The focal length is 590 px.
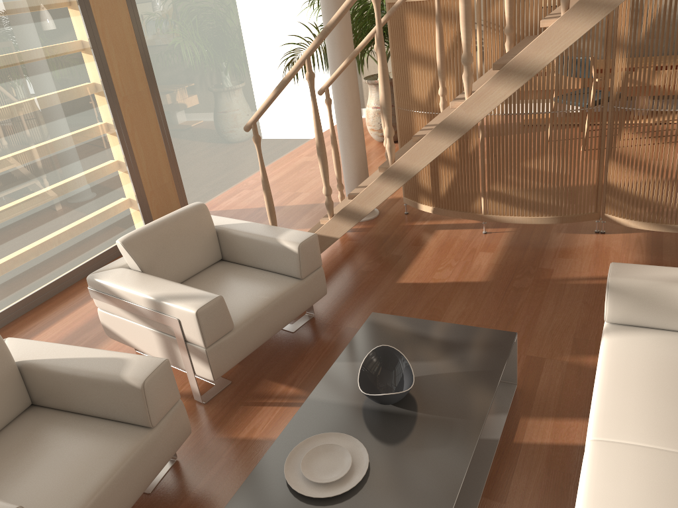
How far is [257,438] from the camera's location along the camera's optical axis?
2640 millimetres

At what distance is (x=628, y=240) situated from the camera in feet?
12.7

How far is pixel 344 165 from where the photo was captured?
4.62 meters

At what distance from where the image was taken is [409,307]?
11.4ft

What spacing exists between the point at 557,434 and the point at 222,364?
151cm

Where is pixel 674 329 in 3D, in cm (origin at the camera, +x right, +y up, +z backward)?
(132, -30, -231)

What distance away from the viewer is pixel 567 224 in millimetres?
4188

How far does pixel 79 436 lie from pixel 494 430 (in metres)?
1.65

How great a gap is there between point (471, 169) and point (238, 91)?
2.91 m

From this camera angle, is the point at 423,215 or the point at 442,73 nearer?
the point at 442,73

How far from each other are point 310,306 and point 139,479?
4.42ft

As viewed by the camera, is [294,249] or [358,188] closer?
[294,249]

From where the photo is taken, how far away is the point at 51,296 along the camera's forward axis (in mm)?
4229

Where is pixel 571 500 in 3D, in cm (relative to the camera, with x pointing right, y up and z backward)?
(84, -90, -213)

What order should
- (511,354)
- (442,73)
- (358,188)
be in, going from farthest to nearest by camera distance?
(442,73) > (358,188) > (511,354)

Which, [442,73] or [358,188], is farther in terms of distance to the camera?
[442,73]

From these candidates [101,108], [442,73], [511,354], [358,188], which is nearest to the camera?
[511,354]

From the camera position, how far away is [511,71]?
8.59 feet

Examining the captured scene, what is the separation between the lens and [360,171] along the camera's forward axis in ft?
15.1

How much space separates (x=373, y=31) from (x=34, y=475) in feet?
10.1

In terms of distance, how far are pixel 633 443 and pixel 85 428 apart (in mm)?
1924

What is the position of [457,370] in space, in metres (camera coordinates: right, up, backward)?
(0.49, -0.48, -2.41)

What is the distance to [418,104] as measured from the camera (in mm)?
4151
